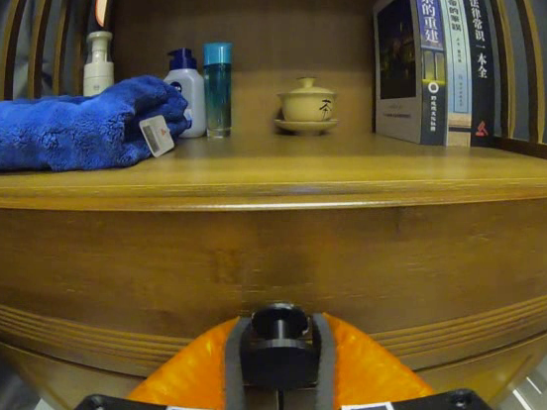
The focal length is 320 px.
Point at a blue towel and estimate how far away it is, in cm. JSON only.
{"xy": [59, 131], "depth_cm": 18.2}
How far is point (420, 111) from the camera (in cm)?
33.5
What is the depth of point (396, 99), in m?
0.402
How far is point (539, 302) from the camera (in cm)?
17.8
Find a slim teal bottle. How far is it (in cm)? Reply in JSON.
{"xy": [214, 50], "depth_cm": 39.1}
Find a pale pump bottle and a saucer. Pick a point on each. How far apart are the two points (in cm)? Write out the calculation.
Pale pump bottle: pixel (182, 76), depth: about 40.5 cm
Saucer: pixel (301, 126), depth: about 43.2 cm
Difference in the image plane: about 18.1 cm
Depth difference = 43.2 - 40.5 = 2.7 cm
Distance = sqrt(difference in the image plane^2 + depth difference^2) = sqrt(18.1^2 + 2.7^2) = 18.3 cm
